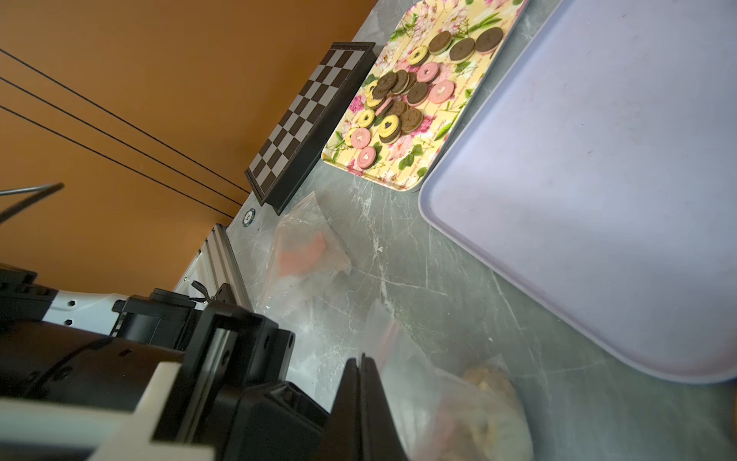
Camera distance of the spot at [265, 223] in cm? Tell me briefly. Roughly 48.9 cm.
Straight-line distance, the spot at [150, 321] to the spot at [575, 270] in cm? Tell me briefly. approx 43.8 cm
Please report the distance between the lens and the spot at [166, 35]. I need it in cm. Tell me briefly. Its depth is about 46.5 cm.
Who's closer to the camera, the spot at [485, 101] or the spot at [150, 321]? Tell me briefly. The spot at [485, 101], I think.
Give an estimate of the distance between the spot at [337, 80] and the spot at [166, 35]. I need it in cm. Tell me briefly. 32.0 cm or so.
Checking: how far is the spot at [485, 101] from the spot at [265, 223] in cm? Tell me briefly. Just about 39.9 cm.
